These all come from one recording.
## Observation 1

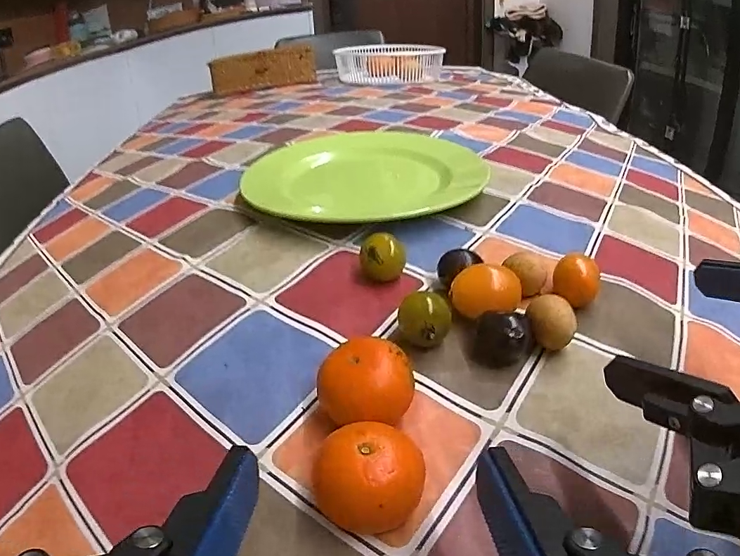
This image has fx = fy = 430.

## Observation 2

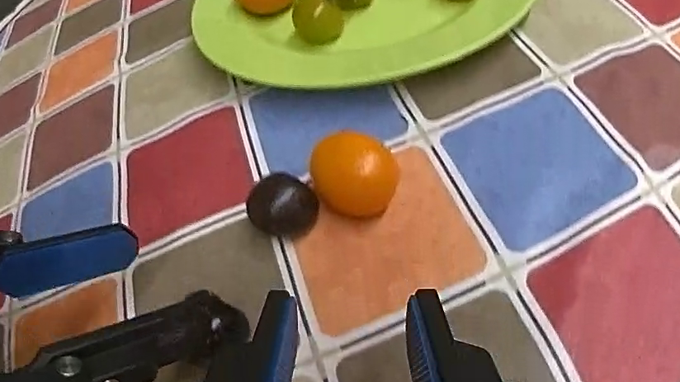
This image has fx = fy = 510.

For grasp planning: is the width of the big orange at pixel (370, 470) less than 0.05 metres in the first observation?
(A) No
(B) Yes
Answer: (B)
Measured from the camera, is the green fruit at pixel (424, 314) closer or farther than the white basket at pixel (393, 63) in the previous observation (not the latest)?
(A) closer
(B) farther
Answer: (A)
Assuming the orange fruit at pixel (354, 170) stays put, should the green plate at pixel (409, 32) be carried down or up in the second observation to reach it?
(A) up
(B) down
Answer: (B)
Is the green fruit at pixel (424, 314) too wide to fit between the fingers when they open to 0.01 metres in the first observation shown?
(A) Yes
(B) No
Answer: (A)
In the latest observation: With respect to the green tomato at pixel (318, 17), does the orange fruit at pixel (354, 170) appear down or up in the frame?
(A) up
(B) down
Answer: (B)
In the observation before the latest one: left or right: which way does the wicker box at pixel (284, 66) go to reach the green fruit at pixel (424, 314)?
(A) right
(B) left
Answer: (A)
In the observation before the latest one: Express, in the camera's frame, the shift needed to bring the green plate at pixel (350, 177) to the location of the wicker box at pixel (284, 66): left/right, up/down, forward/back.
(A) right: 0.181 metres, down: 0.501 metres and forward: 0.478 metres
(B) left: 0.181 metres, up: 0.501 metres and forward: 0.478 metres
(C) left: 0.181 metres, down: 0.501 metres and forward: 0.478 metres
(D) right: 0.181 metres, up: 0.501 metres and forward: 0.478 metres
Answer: (B)
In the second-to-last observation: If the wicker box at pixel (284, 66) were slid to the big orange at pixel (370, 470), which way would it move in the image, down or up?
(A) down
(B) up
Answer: (A)
